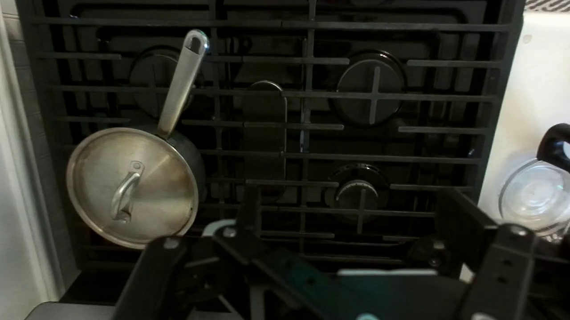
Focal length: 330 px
1. how far point (303, 181) from the lidded steel pot @ (133, 187)
262 millimeters.
2. Between point (502, 210) and point (261, 146), how far is it?
429 millimeters.
3. How far away does the lidded steel pot @ (133, 187) sit from the point where this was shot?
465 millimeters.
4. closer one? point (502, 210) / point (271, 260)
Point (271, 260).
